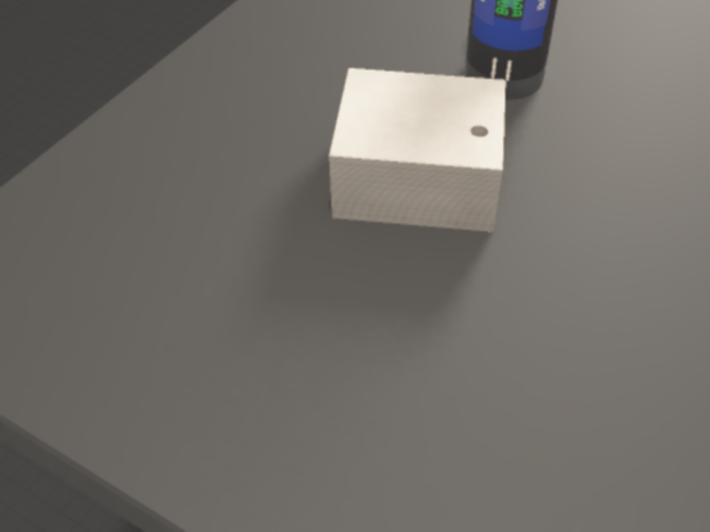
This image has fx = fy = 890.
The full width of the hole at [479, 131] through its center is 10 millimeters.
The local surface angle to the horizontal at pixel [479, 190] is 90 deg.
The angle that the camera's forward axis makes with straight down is 40 deg.
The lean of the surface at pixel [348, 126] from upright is 90 deg.
